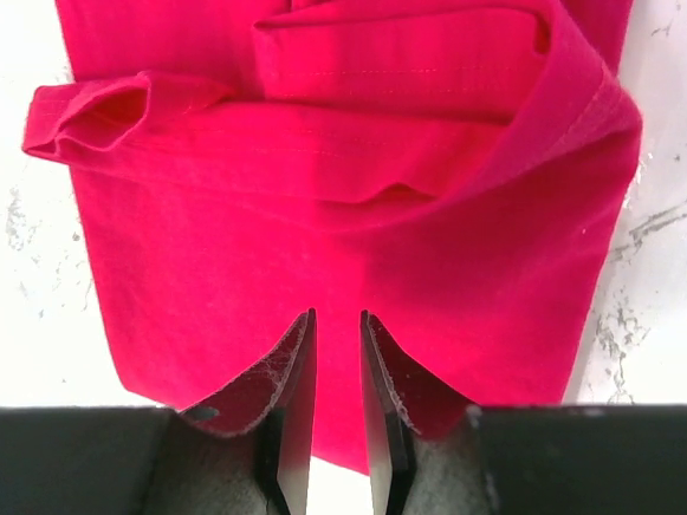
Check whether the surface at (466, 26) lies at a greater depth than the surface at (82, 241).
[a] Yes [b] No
b

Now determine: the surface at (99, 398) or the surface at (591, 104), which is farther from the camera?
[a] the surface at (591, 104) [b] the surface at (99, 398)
b

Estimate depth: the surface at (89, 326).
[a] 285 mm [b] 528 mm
a

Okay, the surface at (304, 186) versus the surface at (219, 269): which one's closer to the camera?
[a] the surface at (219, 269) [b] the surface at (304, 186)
b

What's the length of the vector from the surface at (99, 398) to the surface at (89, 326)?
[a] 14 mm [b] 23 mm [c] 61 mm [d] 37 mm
c

